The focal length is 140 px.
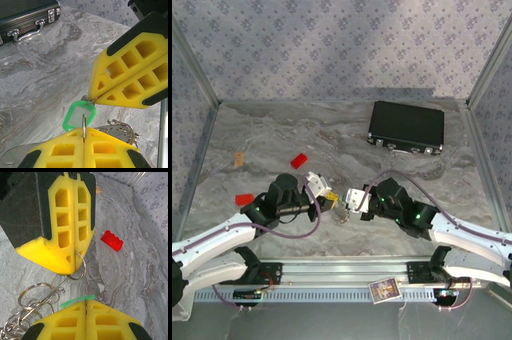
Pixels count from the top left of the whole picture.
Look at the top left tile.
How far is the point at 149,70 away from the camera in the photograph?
90 mm

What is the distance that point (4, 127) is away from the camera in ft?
0.794

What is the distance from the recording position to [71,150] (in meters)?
0.072

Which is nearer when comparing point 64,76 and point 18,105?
point 18,105

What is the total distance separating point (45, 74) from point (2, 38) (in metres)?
0.156

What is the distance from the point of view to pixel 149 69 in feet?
0.295

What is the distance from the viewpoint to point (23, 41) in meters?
0.403

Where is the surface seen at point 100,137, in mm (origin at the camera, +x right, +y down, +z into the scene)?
(9, 30, 76)

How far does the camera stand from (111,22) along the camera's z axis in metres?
0.570

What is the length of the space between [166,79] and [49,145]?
0.266ft

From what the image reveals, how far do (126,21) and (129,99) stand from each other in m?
0.640

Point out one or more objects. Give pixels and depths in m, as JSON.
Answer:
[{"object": "green key", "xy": [78, 117], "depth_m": 0.110}, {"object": "counter", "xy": [20, 87], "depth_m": 0.300}]

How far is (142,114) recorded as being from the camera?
1.003 feet

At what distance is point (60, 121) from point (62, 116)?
0.037 ft

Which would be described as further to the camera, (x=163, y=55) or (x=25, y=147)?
(x=25, y=147)

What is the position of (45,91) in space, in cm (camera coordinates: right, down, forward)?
(-8.7, 1.8, 30.4)

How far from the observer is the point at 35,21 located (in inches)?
16.28

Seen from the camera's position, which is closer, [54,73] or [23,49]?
[54,73]
